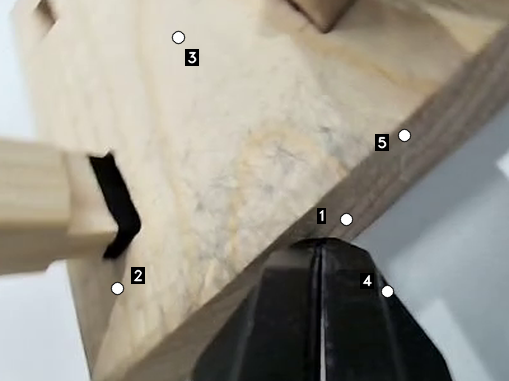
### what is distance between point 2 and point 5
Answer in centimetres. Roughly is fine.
9 cm

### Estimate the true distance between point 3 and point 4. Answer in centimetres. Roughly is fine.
10 cm

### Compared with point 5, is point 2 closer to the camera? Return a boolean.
false

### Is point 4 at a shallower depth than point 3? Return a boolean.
true

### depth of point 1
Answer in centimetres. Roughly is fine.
9 cm

